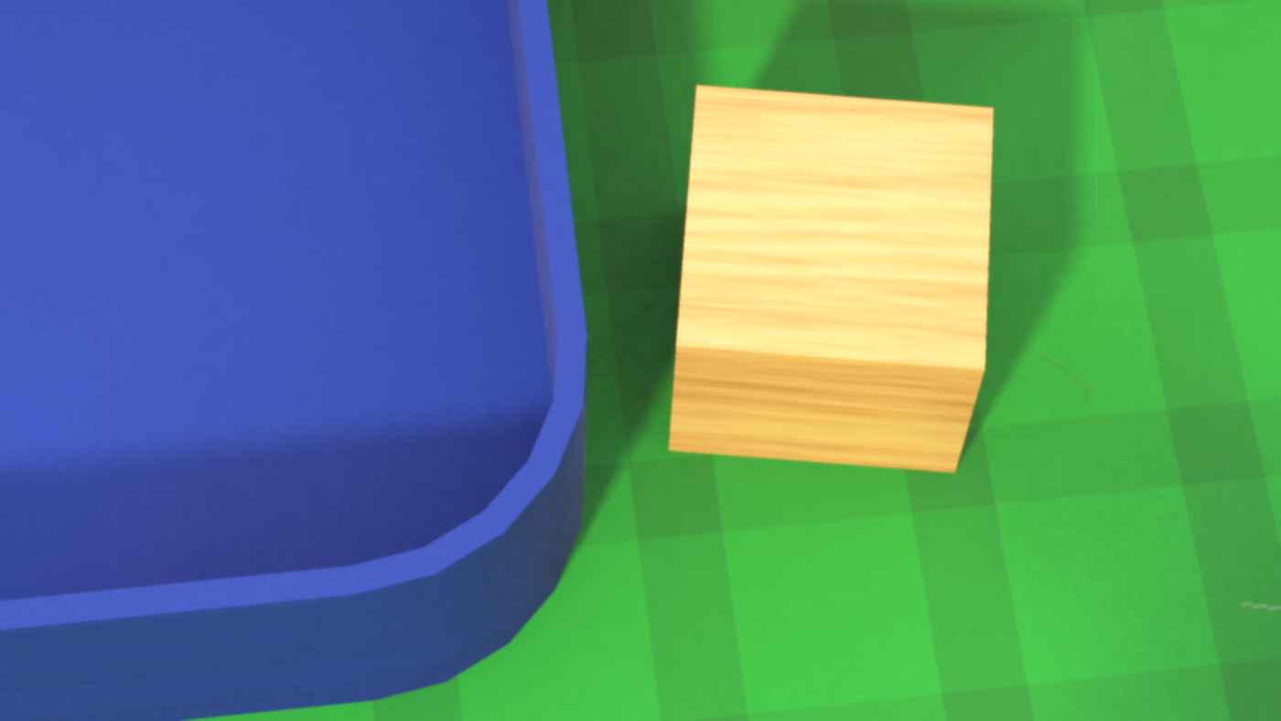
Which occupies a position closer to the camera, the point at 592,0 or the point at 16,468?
the point at 16,468

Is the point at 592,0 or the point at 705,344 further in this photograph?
the point at 592,0

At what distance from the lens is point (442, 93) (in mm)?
538

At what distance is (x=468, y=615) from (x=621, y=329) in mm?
68

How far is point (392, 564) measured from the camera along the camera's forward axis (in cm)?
45.4

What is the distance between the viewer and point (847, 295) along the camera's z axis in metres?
0.482

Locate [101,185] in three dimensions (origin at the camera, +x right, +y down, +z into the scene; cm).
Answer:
(-9.1, -3.0, 52.9)

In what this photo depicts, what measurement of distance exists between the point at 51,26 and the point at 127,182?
0.111ft

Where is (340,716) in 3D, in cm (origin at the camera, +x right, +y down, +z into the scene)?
(-4.7, 5.6, 49.4)

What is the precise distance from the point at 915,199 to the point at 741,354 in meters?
0.038

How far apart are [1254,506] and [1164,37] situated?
0.089 meters

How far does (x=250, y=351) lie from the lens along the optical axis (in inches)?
20.34

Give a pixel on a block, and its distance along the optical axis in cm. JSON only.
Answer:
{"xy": [833, 279], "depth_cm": 48.3}

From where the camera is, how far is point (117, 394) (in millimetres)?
513

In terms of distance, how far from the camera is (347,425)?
51.1cm

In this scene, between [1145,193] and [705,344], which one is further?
[1145,193]

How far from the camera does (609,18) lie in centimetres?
54.8

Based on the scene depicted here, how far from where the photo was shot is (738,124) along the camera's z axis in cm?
49.4
